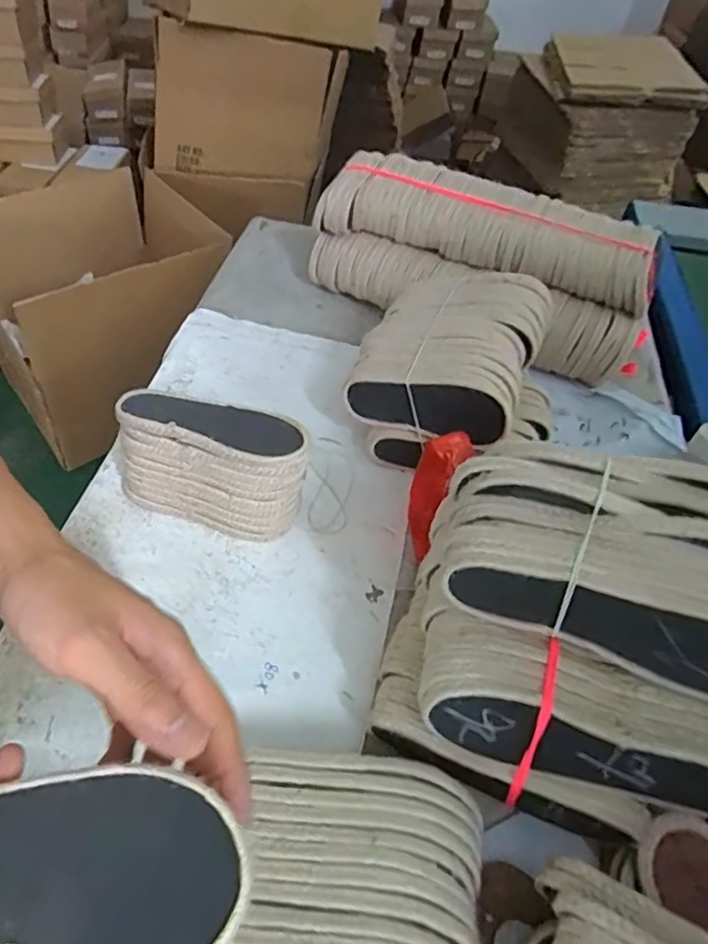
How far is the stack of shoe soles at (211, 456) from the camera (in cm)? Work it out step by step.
Opposite edges: (117, 438), (305, 476)
Physical size ≈ 17.7 cm
Size in pixels = √((305 - 117)² + (476 - 438)²) = 192 px
Focal length ≈ 600 px
Distance = focal length × physical size / size in pixels = 600 × 17.7 / 192 = 55.3 cm
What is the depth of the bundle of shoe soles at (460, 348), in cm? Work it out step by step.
Opposite edges: (357, 355), (537, 355)
Physical size ≈ 18.5 cm
Size in pixels = 537 - 357 = 180 px
Distance = focal length × physical size / size in pixels = 600 × 18.5 / 180 = 61.7 cm
